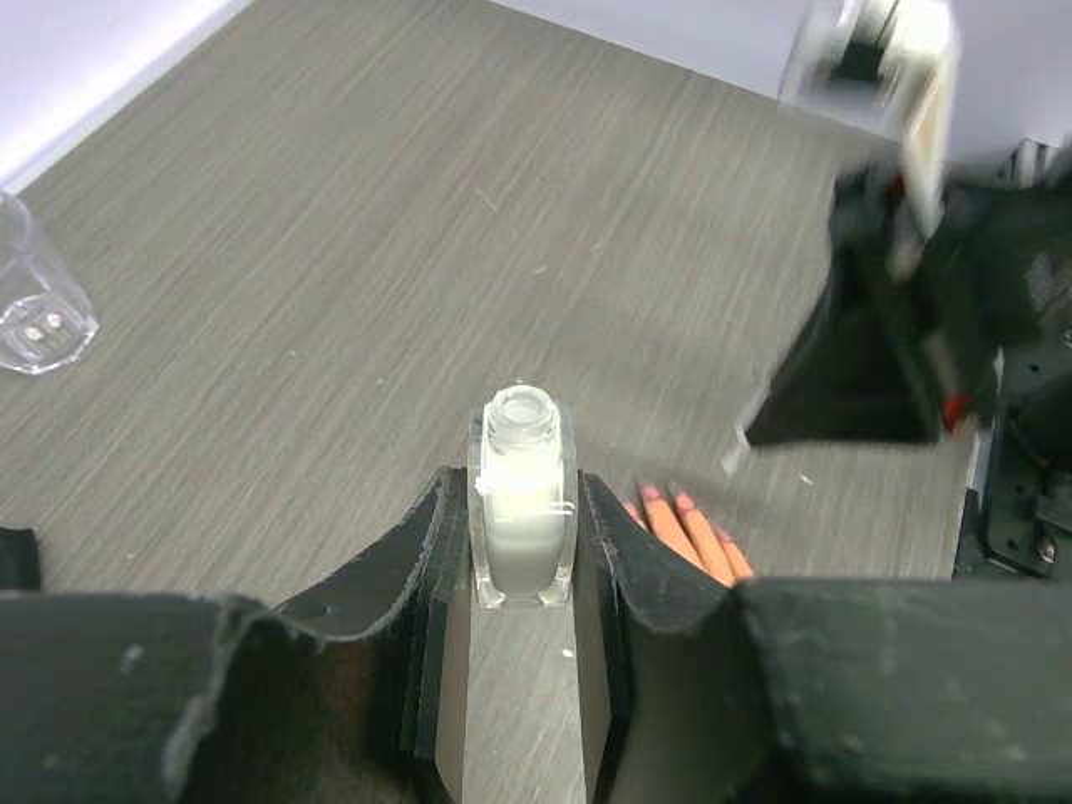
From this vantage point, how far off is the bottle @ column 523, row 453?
11.9 centimeters.

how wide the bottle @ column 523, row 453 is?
1.9 centimeters.

